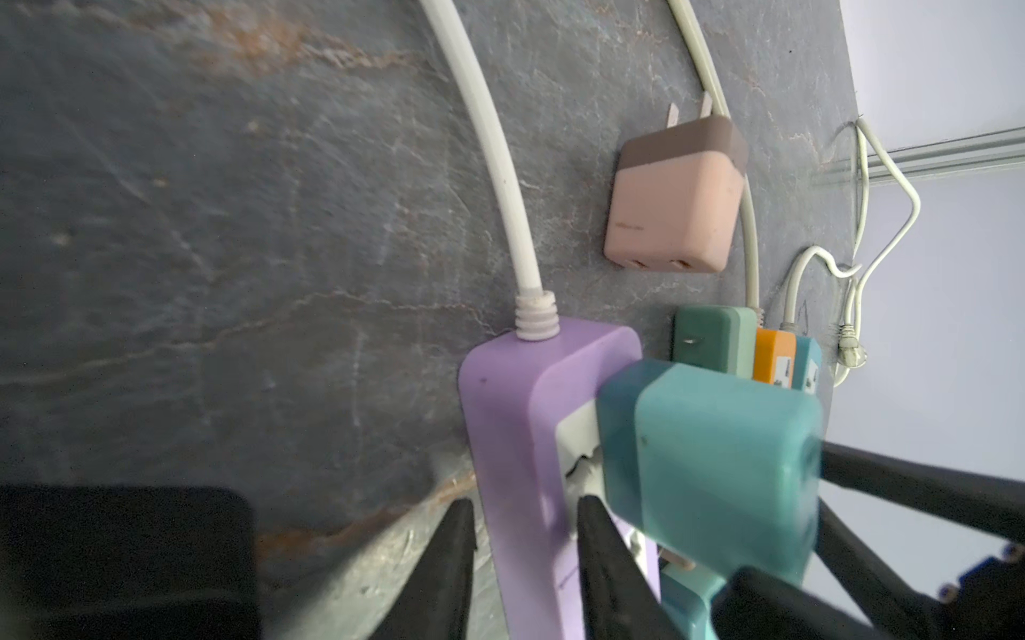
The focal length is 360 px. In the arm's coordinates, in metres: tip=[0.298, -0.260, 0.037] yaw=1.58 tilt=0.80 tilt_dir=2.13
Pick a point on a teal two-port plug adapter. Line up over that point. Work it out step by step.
Teal two-port plug adapter: at (716, 460)
Going straight down, the gripper lands at: (516, 522)
Offset right in the image ≈ 0.020 m
Offset up in the image ≈ 0.024 m
Image right, in the arm's axes = (cos(yaw), sin(yaw)) = (cos(1.58), sin(1.58)) = (-0.009, 1.000)
Image up, in the arm's axes = (-sin(yaw), cos(yaw)) = (-1.000, -0.009)
Move = offset right × image right + offset up × image up = 0.020 × (-0.009, 1.000) + 0.024 × (-1.000, -0.009) = (-0.024, 0.020) m
New position = tip + move = (0.298, -0.260) + (-0.024, 0.020) = (0.274, -0.240) m
Distance to move = √((-0.024)² + 0.020²) = 0.031 m
Lined up to begin with (within 0.02 m)? 0.031 ≥ 0.02, so no
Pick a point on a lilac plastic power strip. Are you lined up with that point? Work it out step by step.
Lilac plastic power strip: at (499, 422)
Going straight down, the gripper lands at: (516, 522)
Offset right in the image ≈ -0.001 m
Offset up in the image ≈ 0.025 m
Image right, in the arm's axes = (cos(yaw), sin(yaw)) = (cos(1.58), sin(1.58)) = (-0.009, 1.000)
Image up, in the arm's axes = (-sin(yaw), cos(yaw)) = (-1.000, -0.009)
Move = offset right × image right + offset up × image up = -0.001 × (-0.009, 1.000) + 0.025 × (-1.000, -0.009) = (-0.025, -0.001) m
New position = tip + move = (0.298, -0.260) + (-0.025, -0.001) = (0.273, -0.261) m
Distance to move = √((-0.025)² + (-0.001)²) = 0.025 m
Lined up (within 0.02 m)? 0.025 ≥ 0.02, so no
